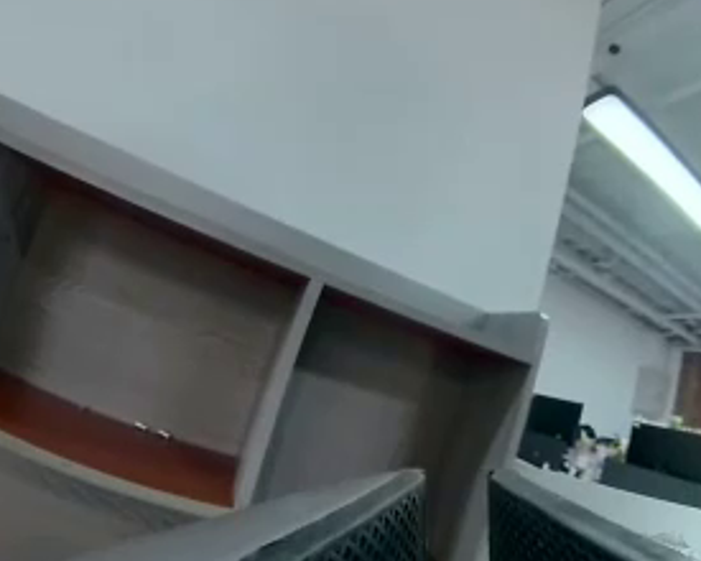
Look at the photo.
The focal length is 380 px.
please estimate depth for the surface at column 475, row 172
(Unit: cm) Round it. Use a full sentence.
The surface at column 475, row 172 sits 54 cm from the camera.
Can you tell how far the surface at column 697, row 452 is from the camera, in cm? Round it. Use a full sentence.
From where the picture was taken, the surface at column 697, row 452 is about 145 cm away.
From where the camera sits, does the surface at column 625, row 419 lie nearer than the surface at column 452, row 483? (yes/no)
No.
